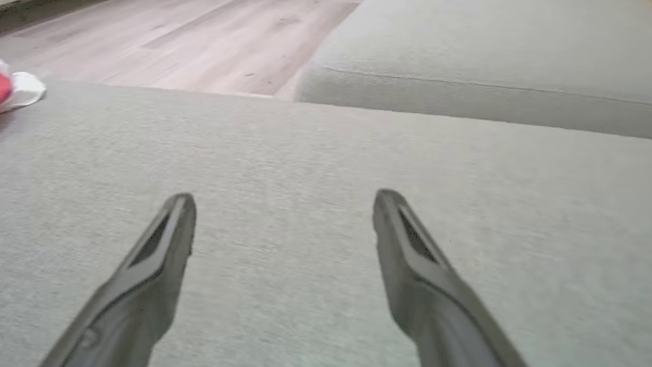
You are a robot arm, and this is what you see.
[request] Compute the depth of point (32, 219) in camera coordinates.
[A] 408 millimetres [B] 250 millimetres [C] 153 millimetres [D] 94 millimetres
[reply] B
[request] Compute the depth of point (24, 297) in camera coordinates.
[A] 345 millimetres [B] 71 millimetres [C] 121 millimetres [D] 204 millimetres
[reply] D
[request] Compute the depth of point (91, 251) in camera coordinates.
[A] 373 millimetres [B] 229 millimetres
[reply] B
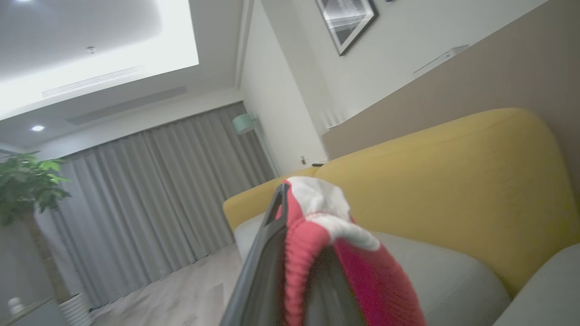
[request] Compute the depth of point (80, 280) in camera coordinates.
[A] 1029 millimetres [B] 4592 millimetres [C] 1694 millimetres [D] 2789 millimetres
[reply] D
[request] Compute the depth of point (330, 86) in camera coordinates.
[A] 2979 millimetres [B] 1952 millimetres [C] 1279 millimetres
[reply] B
[request] Compute the depth of point (143, 204) in camera coordinates.
[A] 1877 millimetres [B] 3149 millimetres
[reply] B
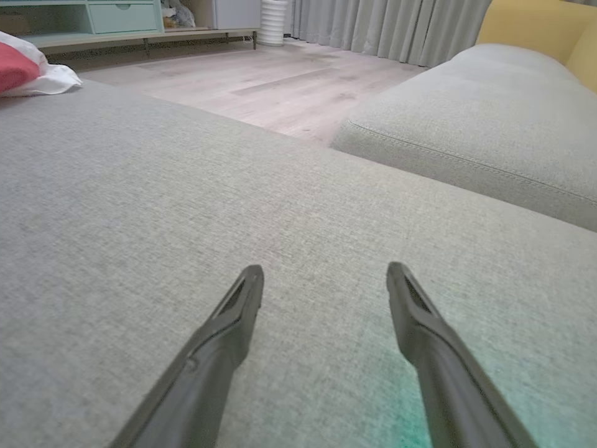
[request] Compute the depth of point (64, 289) in camera coordinates.
[A] 204 millimetres [B] 68 millimetres [C] 353 millimetres [D] 118 millimetres
[reply] D
[request] Compute the depth of point (308, 48) in camera coordinates.
[A] 1685 millimetres [B] 6313 millimetres [C] 3262 millimetres [D] 12219 millimetres
[reply] C
[request] Compute the depth of point (166, 158) in camera coordinates.
[A] 213 millimetres [B] 111 millimetres
[reply] A
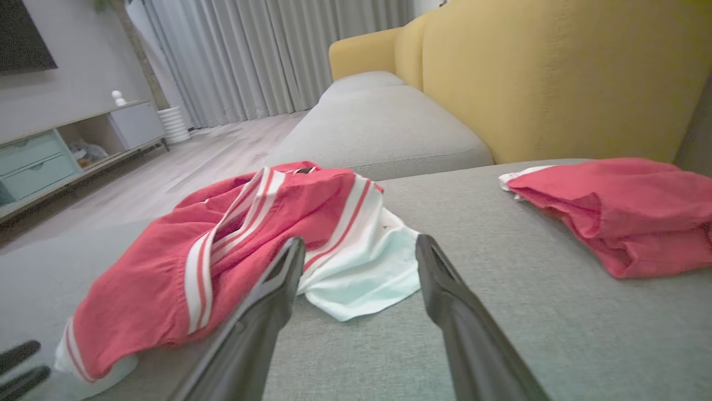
[request] Compute the depth of point (524, 19) in camera coordinates.
[A] 784 millimetres [B] 1320 millimetres [C] 277 millimetres [D] 466 millimetres
[reply] D
[request] Compute the depth of point (364, 301) in camera coordinates.
[A] 103 millimetres [B] 197 millimetres [C] 719 millimetres [D] 377 millimetres
[reply] B
[request] Compute the depth of point (464, 107) in camera coordinates.
[A] 1647 millimetres [B] 1150 millimetres [C] 560 millimetres [D] 803 millimetres
[reply] D
